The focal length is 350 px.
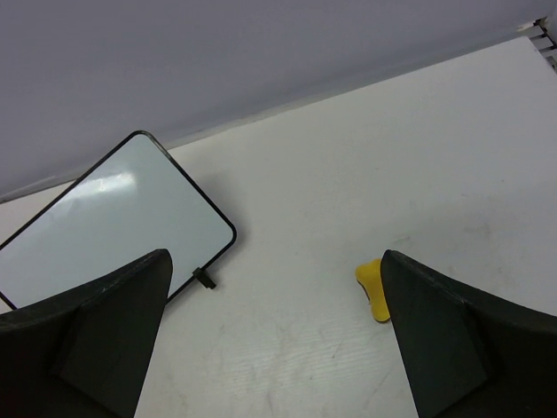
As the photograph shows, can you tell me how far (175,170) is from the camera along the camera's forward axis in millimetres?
495

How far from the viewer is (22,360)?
63 mm

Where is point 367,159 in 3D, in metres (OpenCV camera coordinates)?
(0.134, -0.074, 0.524)

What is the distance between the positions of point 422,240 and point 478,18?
0.39 meters

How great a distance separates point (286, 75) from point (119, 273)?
0.57 metres

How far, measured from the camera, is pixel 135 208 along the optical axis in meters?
0.48

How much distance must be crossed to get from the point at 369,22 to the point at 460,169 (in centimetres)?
27.2

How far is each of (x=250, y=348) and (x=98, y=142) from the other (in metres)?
0.52

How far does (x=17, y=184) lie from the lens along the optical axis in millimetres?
774

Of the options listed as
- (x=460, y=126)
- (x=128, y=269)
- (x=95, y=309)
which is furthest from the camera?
(x=460, y=126)

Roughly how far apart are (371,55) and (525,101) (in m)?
0.25

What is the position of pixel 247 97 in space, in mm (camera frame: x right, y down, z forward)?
(-57, -208, 650)

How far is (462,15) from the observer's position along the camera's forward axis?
1.813 feet

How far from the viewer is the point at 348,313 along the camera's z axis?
43.4 cm

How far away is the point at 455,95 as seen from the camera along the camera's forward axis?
1.733 feet

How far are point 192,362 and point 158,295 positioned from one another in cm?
38.2

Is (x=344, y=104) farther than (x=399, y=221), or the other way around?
(x=344, y=104)

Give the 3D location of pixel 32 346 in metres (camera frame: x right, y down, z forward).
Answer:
(-0.047, 0.026, 0.066)

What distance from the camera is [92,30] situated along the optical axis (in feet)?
1.63

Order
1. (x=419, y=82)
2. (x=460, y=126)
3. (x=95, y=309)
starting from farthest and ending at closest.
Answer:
(x=419, y=82) → (x=460, y=126) → (x=95, y=309)

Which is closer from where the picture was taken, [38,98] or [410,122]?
[410,122]

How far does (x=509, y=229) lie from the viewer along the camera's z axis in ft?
1.38

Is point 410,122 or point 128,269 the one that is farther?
point 410,122
